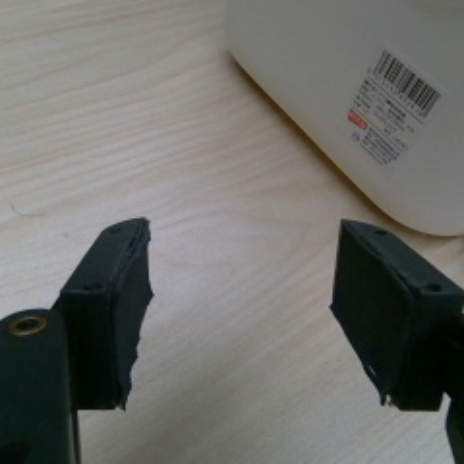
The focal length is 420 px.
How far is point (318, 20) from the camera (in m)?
0.156
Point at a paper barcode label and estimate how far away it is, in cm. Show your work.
Position in the image: (395, 101)
Opposite edges: (359, 89), (420, 133)
Apparent size = sqrt((420 - 359)**2 + (133 - 89)**2) = 75 px
Actual size ~ 2.7 cm
Distance = focal length * actual size / apparent size = 420 * 2.7 / 75 = 15.1 cm
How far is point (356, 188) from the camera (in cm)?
18.9
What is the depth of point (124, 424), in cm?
12.5
